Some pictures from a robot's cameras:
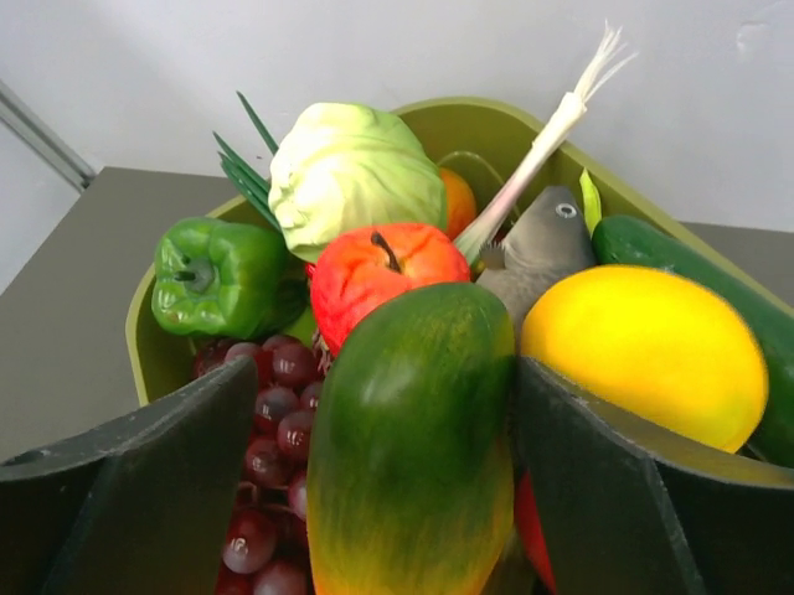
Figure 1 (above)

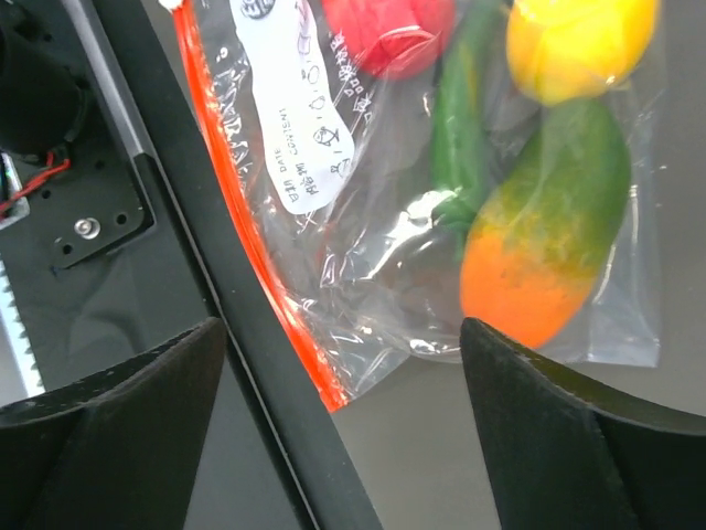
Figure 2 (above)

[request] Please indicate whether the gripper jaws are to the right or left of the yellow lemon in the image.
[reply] left
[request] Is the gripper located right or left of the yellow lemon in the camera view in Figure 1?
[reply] left
